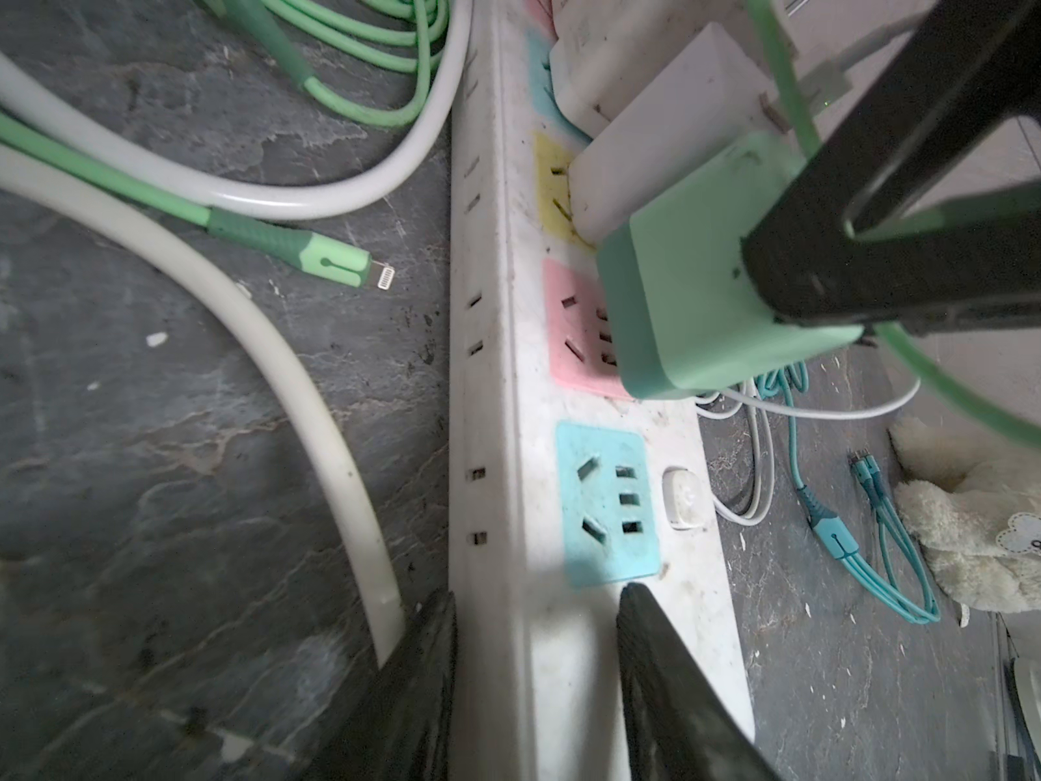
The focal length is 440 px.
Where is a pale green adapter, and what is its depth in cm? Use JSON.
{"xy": [697, 334], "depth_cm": 8.8}
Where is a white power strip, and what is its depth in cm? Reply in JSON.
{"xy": [537, 701], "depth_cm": 7.9}
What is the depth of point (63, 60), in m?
0.086
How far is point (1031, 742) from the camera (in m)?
0.429
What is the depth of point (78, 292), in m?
0.078
